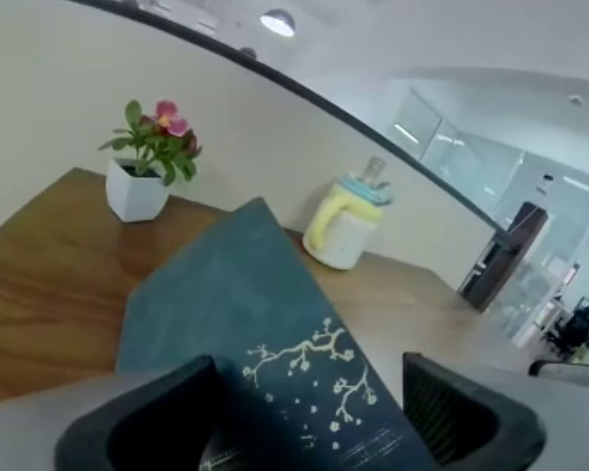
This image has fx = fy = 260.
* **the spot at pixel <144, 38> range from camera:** 31 cm
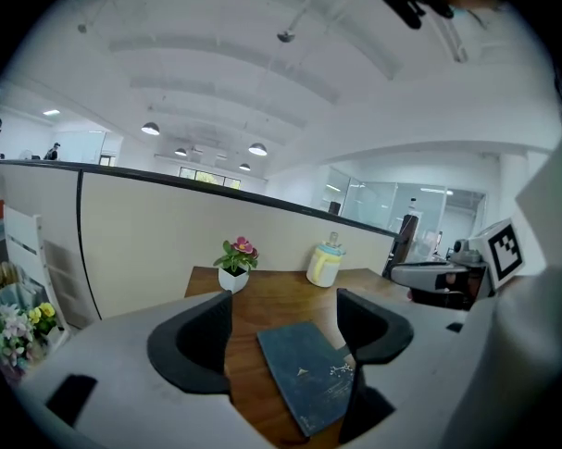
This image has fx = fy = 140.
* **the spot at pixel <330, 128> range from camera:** 264 cm
